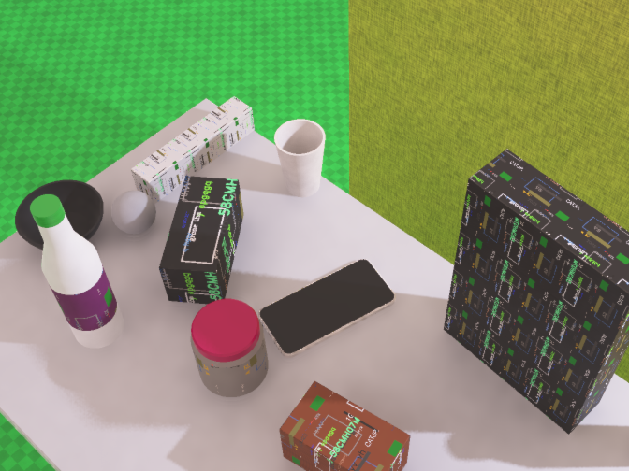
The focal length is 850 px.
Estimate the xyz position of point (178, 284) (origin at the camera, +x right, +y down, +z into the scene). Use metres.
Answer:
(-0.164, 0.059, 1.033)

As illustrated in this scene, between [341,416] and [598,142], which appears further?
[598,142]

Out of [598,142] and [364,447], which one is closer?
[364,447]

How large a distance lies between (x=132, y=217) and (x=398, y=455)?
463 mm

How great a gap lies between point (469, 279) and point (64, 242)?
42.7cm

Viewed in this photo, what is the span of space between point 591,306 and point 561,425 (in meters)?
0.222

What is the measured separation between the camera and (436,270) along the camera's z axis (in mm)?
1081

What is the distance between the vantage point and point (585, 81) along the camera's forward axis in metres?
1.190

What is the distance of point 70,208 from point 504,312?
23.50 inches

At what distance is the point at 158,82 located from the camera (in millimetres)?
2259

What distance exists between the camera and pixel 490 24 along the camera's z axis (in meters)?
1.252

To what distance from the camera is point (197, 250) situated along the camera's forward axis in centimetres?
102.3

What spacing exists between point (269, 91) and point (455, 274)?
4.560ft

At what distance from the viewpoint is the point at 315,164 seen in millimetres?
1109

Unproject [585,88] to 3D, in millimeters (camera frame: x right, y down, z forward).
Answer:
(385, -209, 1197)

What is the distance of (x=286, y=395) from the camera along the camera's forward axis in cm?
98.1

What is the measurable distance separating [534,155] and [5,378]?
848 mm

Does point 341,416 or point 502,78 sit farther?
point 502,78

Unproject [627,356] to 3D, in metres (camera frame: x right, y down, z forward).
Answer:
(0.561, 0.217, 1.508)

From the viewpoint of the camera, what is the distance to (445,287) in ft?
3.493

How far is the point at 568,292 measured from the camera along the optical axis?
2.587ft
